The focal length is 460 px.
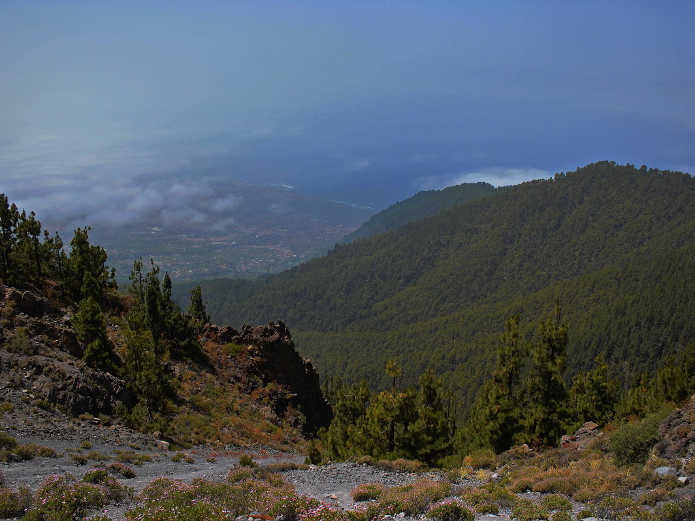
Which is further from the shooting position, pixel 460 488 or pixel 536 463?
pixel 536 463

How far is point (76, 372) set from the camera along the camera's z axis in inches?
914

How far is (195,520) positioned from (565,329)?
76.8 feet

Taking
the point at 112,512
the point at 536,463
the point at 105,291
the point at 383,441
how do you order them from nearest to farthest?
the point at 112,512 → the point at 536,463 → the point at 383,441 → the point at 105,291

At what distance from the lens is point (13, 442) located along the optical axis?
52.9ft

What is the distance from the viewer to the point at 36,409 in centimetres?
2024

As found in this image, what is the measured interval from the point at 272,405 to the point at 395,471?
18978 millimetres

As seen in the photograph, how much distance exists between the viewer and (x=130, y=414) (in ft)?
80.6

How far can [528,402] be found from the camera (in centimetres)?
2782

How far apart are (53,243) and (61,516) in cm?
3586

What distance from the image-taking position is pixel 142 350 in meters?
28.4

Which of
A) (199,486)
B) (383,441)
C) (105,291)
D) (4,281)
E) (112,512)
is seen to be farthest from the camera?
(105,291)

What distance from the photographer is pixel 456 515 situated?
39.2 feet

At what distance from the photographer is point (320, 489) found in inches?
669

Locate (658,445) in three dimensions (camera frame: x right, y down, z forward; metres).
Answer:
(9.88, 5.89, 14.66)

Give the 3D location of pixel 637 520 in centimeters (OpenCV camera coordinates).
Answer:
(651, 584, 1034)

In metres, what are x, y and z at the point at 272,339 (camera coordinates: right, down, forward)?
(-7.17, 7.51, 44.06)

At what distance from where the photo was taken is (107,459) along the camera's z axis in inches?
715

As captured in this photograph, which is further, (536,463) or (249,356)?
(249,356)

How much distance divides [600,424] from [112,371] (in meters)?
29.6

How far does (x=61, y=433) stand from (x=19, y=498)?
9.41 metres

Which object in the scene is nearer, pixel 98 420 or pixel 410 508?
pixel 410 508

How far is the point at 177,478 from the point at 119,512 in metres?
5.37
